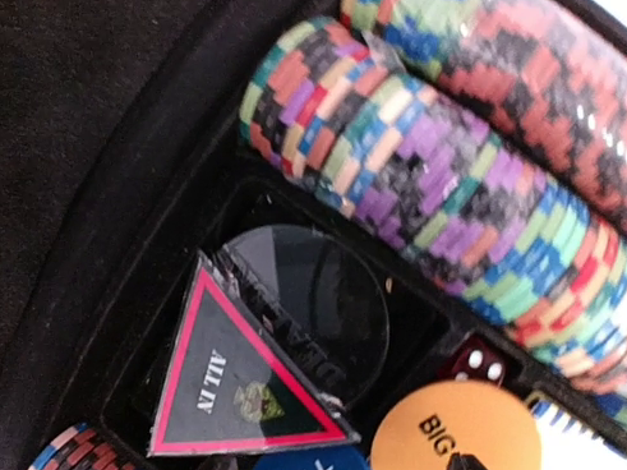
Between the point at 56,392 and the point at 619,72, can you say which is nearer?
the point at 619,72

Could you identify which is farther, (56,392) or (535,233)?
(56,392)

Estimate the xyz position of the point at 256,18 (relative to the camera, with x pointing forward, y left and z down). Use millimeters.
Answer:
(102, 15, -55)

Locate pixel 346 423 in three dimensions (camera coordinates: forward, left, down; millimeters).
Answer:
(110, -9, 51)

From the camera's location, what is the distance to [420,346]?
11.3 cm

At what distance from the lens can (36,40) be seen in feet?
0.256

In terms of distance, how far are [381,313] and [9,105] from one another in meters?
0.106

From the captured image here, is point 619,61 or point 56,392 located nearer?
point 619,61

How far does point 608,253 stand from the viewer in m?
0.084

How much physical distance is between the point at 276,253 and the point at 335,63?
0.168 ft

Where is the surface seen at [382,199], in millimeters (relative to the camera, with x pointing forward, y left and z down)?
(94, -15, -8)

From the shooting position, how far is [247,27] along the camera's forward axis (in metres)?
0.102

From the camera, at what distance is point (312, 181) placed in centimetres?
10.2

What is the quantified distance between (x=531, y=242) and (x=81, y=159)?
11.2 cm

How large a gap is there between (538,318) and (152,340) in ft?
0.346

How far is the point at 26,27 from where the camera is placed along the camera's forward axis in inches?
2.93

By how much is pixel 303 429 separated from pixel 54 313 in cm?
7.7

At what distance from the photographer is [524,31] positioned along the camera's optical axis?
8.6cm

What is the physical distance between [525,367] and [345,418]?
5.1 cm

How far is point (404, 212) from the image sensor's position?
0.093 m

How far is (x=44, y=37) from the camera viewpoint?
7.9 centimetres
